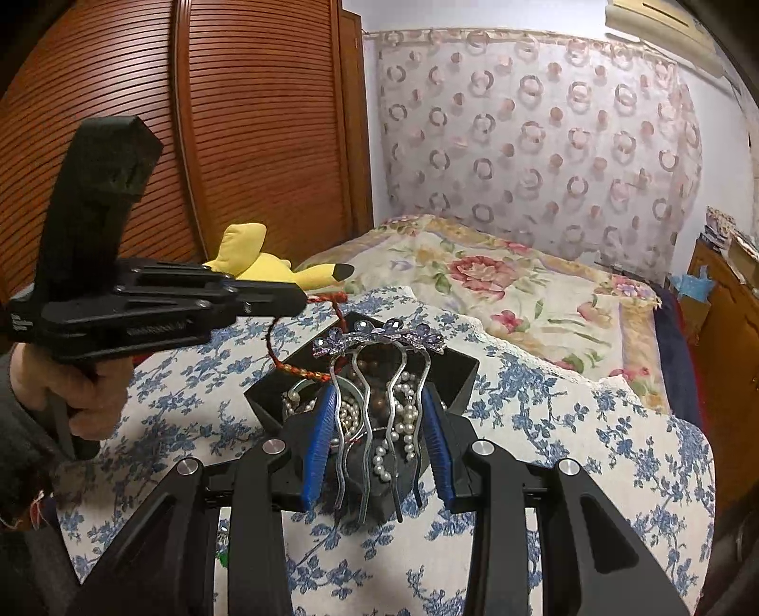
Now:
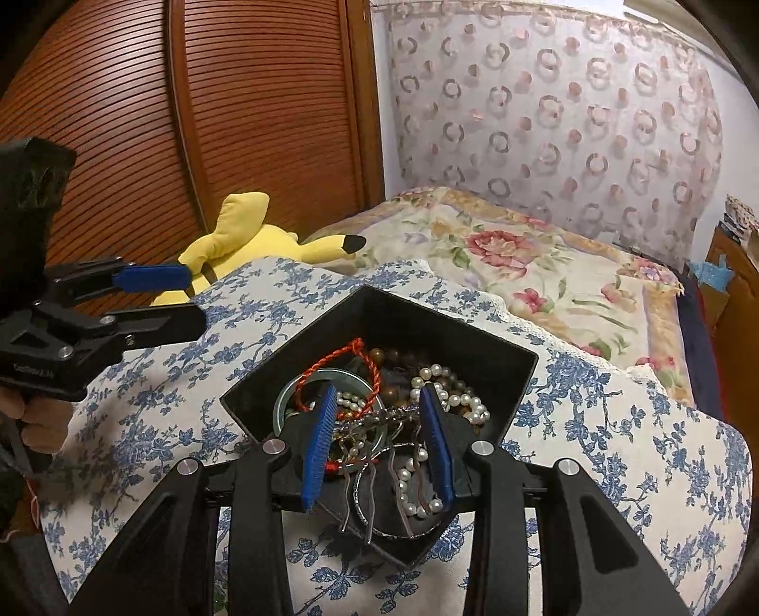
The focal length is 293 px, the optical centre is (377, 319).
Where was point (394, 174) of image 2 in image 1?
[382, 199]
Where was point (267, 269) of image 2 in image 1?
hidden
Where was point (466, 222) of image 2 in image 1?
[448, 249]
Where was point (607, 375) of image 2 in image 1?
[555, 380]
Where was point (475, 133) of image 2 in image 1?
[459, 160]
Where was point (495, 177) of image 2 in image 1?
[479, 203]
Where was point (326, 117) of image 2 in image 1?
[318, 149]
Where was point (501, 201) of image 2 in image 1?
[484, 227]
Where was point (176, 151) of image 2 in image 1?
[179, 178]
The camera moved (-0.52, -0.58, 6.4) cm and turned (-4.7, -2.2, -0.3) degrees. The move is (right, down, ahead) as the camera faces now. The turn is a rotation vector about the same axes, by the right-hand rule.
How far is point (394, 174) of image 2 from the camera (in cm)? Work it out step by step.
Match in image 1: (382, 199)
Lens distortion: too large to triangulate
Depth ~ 205.2 cm
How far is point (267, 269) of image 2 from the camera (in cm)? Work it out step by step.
Match in image 1: hidden, so can't triangulate
Depth ~ 35.9 cm
